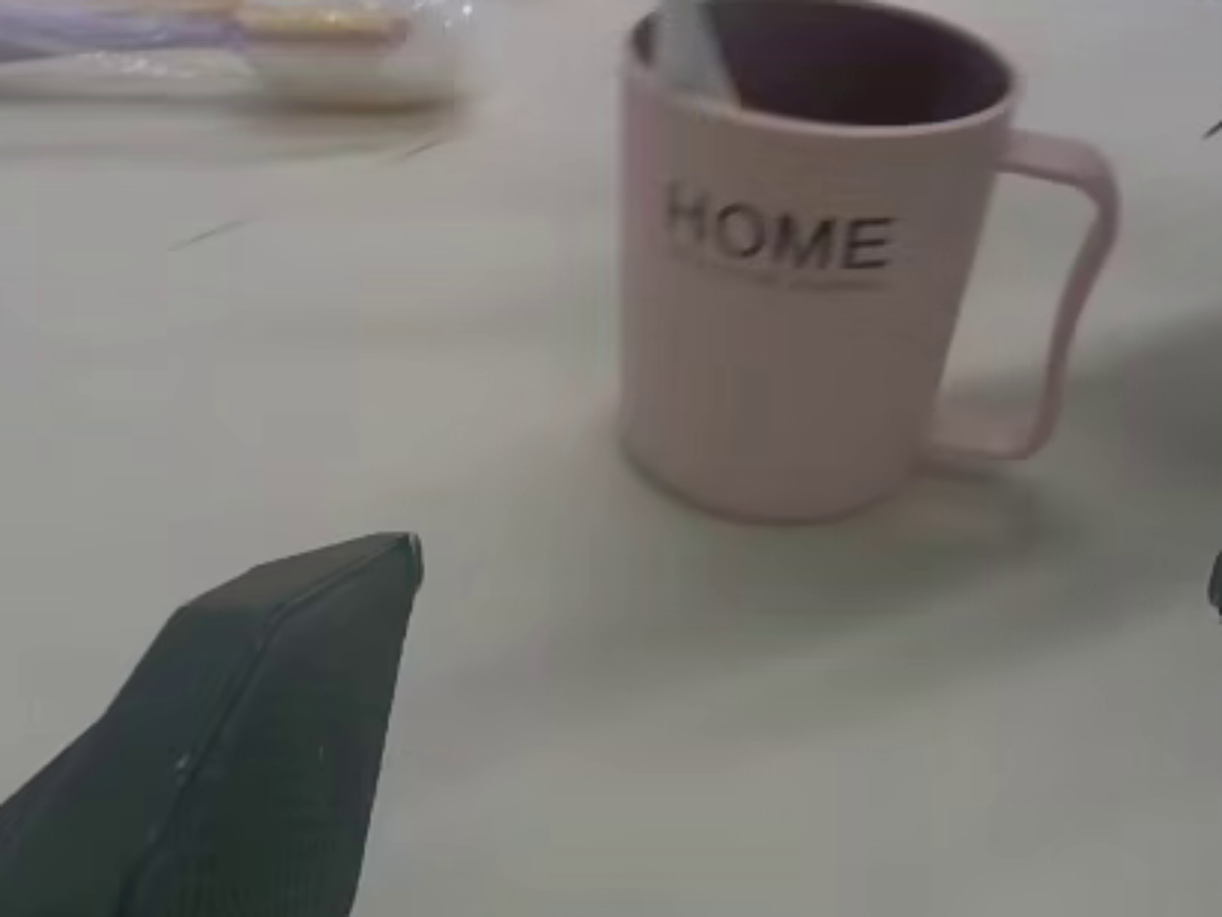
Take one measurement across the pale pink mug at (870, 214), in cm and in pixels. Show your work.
True size ≈ 11.0 cm
Edges: (870, 4), (870, 503)
Size in pixels = 503 - 4 = 499 px
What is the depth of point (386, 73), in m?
0.421
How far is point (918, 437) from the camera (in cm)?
27.8
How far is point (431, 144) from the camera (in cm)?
41.9
